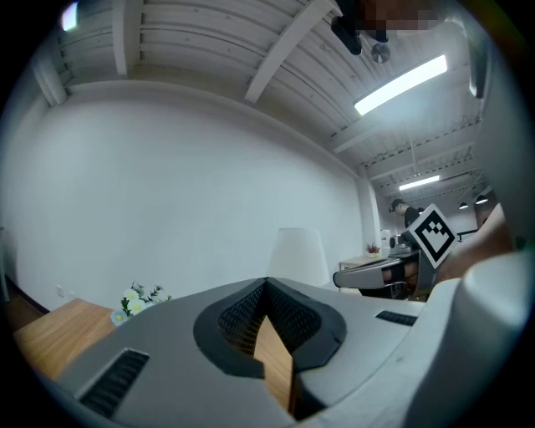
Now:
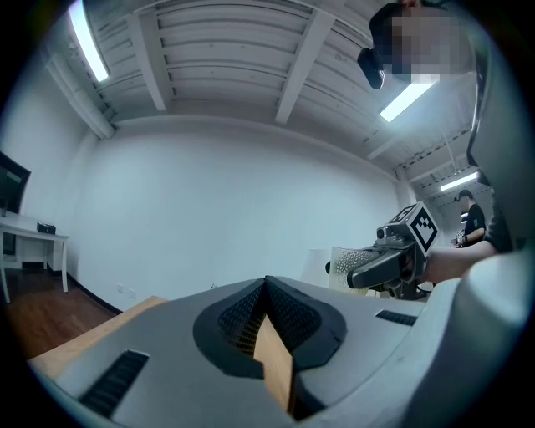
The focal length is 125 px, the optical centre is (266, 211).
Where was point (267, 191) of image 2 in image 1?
[227, 172]
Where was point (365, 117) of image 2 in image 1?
[337, 111]
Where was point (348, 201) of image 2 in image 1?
[313, 191]
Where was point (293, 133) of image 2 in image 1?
[263, 114]
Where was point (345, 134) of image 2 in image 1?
[315, 126]
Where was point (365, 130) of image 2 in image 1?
[335, 125]
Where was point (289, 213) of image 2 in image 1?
[251, 198]
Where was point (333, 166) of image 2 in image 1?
[300, 155]
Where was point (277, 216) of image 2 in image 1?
[237, 201]
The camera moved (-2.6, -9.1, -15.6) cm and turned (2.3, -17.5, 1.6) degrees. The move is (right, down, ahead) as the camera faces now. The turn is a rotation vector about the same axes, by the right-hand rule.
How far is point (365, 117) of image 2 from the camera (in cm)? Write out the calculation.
Same point in image 1: (337, 111)
Lens distortion: too large to triangulate
Depth ≈ 118.8 cm
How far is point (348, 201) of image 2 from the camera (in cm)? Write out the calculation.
Same point in image 1: (313, 191)
Lens distortion: too large to triangulate
Depth ≈ 145.7 cm
